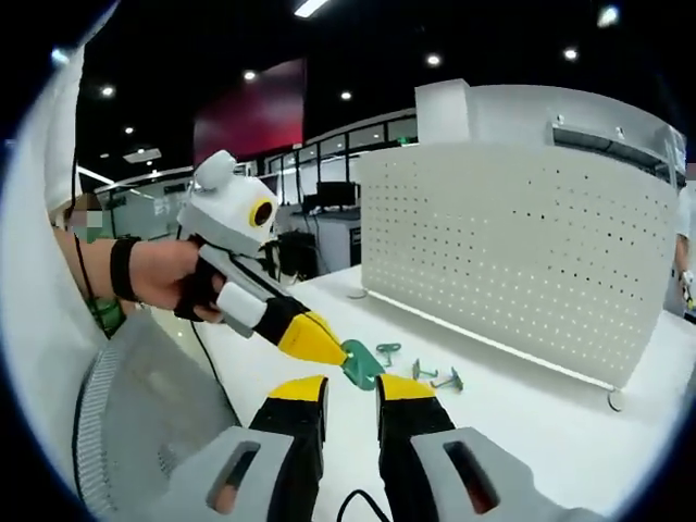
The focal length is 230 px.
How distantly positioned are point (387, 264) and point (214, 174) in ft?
1.484

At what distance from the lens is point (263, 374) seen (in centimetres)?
33.0

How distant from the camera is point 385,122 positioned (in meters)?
3.539

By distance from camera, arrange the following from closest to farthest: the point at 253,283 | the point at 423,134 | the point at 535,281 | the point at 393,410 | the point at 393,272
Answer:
the point at 393,410
the point at 253,283
the point at 535,281
the point at 393,272
the point at 423,134

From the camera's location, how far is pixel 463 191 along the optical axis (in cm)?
36.4

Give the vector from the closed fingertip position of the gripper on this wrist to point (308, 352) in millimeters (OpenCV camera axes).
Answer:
(-41, 2, 20)

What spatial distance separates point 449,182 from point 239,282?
38.9 cm

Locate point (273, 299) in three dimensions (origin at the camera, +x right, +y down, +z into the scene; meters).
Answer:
(-0.053, 0.021, 0.148)

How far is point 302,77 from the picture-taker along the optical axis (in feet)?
1.722

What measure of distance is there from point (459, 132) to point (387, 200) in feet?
7.919

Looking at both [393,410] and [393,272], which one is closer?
[393,410]

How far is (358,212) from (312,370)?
2.635m

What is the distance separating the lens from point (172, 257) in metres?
0.141

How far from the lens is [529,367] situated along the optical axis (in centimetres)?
29.6

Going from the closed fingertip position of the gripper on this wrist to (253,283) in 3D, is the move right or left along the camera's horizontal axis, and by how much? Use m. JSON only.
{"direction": "left", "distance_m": 0.080}

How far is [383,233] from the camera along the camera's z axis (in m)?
0.540

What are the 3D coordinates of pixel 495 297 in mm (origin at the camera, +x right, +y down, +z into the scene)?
(263, 52, 360)

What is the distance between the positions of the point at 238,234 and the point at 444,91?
3081 millimetres

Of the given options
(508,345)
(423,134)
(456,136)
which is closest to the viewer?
(508,345)

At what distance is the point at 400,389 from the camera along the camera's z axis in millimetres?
84

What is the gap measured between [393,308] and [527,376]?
0.348 m

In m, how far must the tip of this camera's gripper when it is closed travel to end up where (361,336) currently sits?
0.321

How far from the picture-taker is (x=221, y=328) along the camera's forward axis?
44.8cm

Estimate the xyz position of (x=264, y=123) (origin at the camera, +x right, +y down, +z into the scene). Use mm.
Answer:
(-290, -487, 618)

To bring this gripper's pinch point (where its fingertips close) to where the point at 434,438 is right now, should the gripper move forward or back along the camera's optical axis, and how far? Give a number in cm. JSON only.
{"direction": "back", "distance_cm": 7.9}

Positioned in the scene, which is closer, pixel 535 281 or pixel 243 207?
pixel 243 207

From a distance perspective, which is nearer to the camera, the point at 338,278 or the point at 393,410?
the point at 393,410
